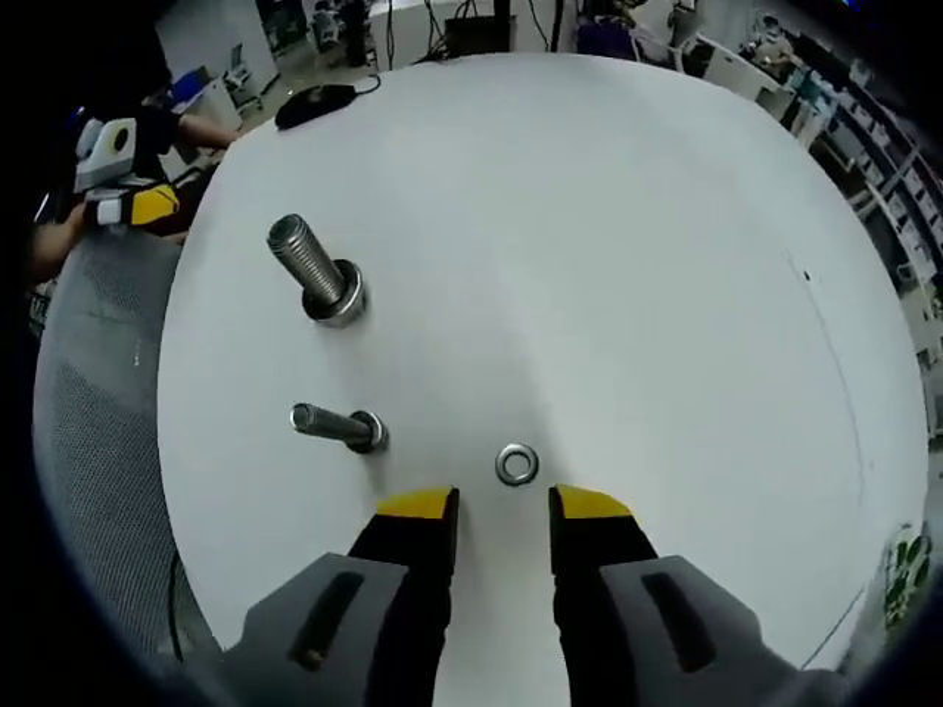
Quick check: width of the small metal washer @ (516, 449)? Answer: approximately 1.9 cm
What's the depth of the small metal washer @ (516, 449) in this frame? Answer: approximately 13.3 cm
